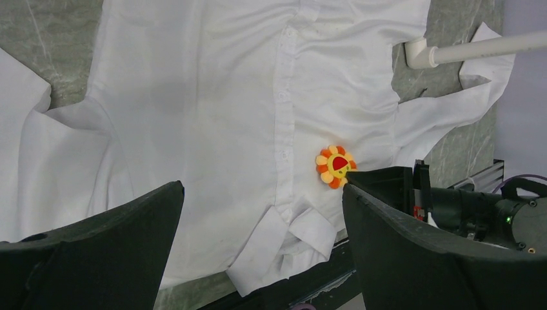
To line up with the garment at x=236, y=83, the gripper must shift left.
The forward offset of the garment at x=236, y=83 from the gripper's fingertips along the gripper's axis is 19.3 centimetres.
